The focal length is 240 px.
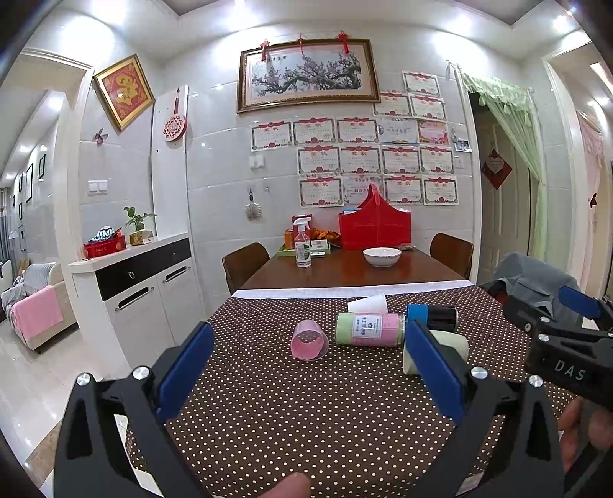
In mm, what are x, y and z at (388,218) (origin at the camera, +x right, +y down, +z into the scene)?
(448, -215, 1260)

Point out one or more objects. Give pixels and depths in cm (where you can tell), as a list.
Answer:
- pale green cup [456,345]
- pink cup [309,340]: 42.7 cm

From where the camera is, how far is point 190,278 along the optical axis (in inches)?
62.24

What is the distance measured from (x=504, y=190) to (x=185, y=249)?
292.4cm

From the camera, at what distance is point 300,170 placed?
1.44 meters

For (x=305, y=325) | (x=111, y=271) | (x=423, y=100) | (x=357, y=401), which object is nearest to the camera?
(x=357, y=401)

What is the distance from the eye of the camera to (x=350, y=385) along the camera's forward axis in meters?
0.34

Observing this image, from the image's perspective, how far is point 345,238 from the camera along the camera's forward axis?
4.399ft

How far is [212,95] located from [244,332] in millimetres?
1700

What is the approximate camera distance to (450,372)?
6.7 centimetres

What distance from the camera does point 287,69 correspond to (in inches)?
49.66

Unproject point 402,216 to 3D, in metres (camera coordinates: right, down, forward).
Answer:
(0.539, -0.230, 1.258)

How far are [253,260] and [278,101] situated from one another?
3.514 ft

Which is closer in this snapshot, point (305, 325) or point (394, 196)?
point (305, 325)

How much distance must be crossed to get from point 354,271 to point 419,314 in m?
0.51

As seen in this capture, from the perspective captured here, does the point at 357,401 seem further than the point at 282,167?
No

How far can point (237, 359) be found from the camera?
0.42 metres

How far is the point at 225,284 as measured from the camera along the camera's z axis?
1.67 meters
